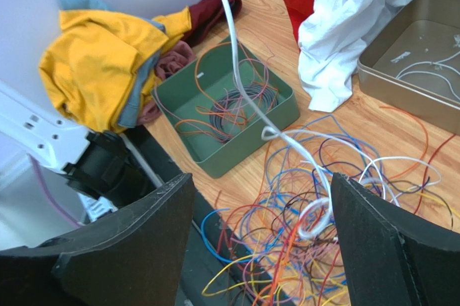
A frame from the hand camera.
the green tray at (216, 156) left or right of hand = left
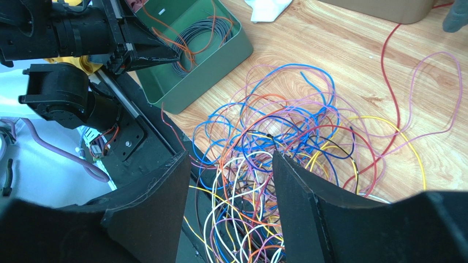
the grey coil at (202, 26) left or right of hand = left
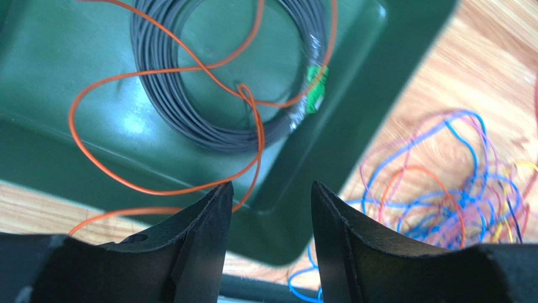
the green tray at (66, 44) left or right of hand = left
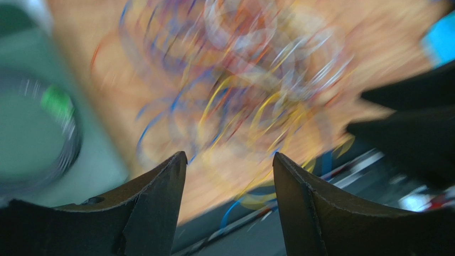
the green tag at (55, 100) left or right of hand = left
